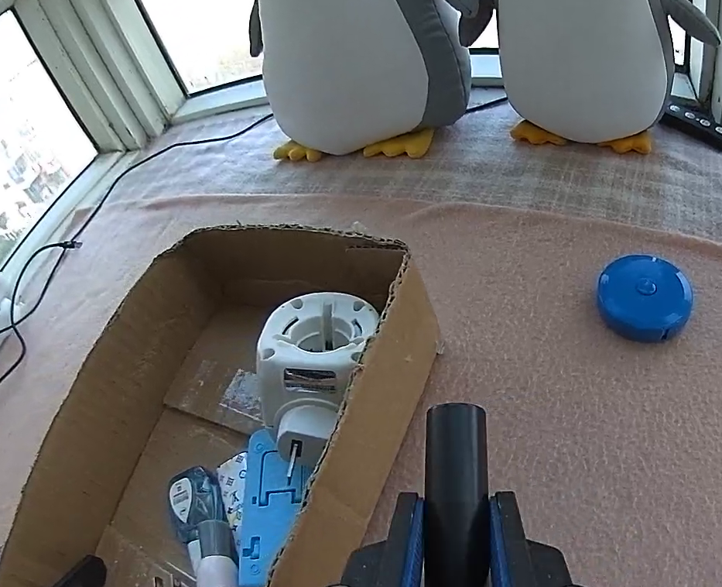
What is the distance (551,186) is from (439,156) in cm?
9.4

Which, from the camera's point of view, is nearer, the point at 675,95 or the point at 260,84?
the point at 675,95

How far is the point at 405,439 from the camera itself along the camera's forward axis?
0.685 feet

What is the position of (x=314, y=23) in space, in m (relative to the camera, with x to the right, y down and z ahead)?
(-0.044, -0.203, 0.318)

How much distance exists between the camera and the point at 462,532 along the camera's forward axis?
4.08 inches

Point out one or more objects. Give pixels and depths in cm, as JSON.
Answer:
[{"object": "cardboard box", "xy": [376, 403], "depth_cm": 17.4}, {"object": "black tube", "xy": [455, 496], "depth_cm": 10.9}]

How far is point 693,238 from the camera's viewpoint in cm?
22.5

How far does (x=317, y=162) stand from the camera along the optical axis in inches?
16.00

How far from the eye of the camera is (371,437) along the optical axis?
6.83 inches

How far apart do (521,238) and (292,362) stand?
0.16m

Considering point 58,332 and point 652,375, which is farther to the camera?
point 58,332

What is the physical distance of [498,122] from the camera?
1.201ft

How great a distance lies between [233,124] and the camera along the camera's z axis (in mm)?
550

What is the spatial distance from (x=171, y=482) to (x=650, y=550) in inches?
8.81

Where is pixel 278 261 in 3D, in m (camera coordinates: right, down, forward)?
(-0.044, -0.018, 0.255)

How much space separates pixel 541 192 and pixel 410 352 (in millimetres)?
163

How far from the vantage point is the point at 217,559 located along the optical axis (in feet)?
0.57
